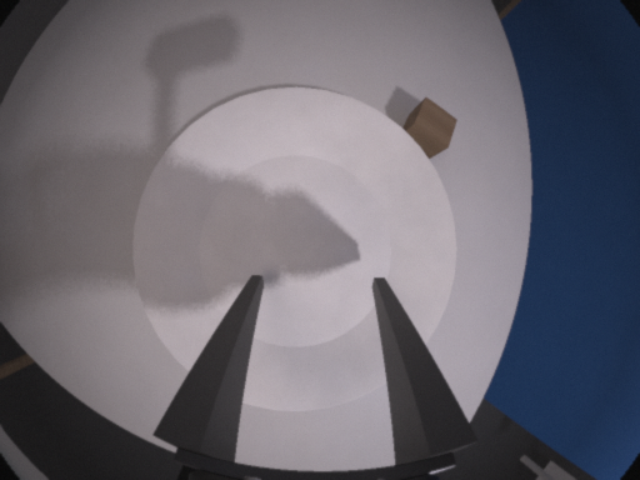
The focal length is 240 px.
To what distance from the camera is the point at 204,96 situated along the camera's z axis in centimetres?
15.7

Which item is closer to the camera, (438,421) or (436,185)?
(438,421)

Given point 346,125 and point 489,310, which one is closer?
point 346,125

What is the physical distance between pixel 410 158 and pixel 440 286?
0.098 meters

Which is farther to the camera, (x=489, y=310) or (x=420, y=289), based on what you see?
(x=489, y=310)

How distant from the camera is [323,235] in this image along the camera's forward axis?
164 millimetres

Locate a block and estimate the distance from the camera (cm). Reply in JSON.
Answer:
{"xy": [430, 128], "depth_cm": 14.6}

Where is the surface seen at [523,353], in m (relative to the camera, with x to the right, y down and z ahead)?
(0.435, 0.242, 0.338)

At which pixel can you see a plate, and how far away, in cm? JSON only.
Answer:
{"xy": [300, 228], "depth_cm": 16.2}

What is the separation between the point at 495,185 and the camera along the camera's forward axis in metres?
0.188

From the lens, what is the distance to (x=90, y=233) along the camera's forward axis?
0.472 ft

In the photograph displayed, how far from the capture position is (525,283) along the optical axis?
1.287 ft

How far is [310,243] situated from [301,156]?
0.202 ft

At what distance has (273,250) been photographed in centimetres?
16.0

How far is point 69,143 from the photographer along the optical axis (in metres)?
0.138

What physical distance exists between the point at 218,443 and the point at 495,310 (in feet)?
0.815

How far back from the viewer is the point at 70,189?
13.9cm

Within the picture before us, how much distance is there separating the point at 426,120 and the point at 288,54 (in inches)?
5.23

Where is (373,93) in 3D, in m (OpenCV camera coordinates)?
(0.045, -0.125, 0.174)
